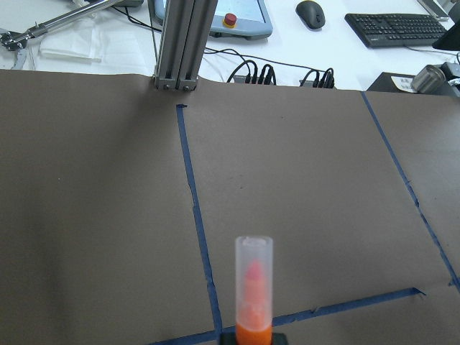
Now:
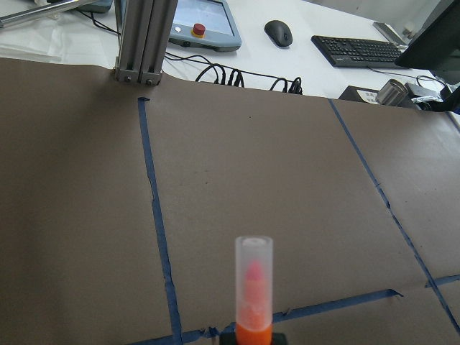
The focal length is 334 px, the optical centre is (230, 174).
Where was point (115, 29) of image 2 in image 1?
[149, 24]
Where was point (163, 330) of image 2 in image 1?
[207, 326]
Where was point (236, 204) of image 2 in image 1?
[269, 208]
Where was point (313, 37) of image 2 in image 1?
[346, 16]
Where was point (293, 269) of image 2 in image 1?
[322, 269]
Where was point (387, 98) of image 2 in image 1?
[422, 84]
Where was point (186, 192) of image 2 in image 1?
[223, 198]
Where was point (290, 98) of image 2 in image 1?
[321, 93]
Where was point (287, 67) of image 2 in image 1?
[319, 52]
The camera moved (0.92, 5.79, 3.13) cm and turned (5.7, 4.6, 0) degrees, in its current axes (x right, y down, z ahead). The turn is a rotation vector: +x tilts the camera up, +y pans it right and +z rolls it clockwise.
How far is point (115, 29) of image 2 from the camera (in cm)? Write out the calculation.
In image 1: (149, 24)
Lens distortion: small
With the camera's turn undone = (149, 24) rotated by (-5.7, -4.6, 0) degrees = (124, 59)
Shift in y = 59 - 29 = 30 px
Pixels from centre = 59 - 174 = -115 px
Depth = (focal length * move down - pixels from centre * move ahead) / shift = (334 * 5.79 - (-115) * 3.13) / 30 = (1933.86 - (-359.95)) / 30 = 2293.81 / 30 = 76.5 cm
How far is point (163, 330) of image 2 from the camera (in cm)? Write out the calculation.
In image 1: (207, 326)
Lens distortion: small
With the camera's turn undone = (207, 326) rotated by (-5.7, -4.6, 0) degrees = (178, 370)
Shift in y = 370 - 330 = 40 px
Pixels from centre = 370 - 174 = 196 px
Depth = (focal length * move down - pixels from centre * move ahead) / shift = (334 * 5.79 - 196 * 3.13) / 40 = (1933.86 - 613.48) / 40 = 1320.38 / 40 = 33.0 cm
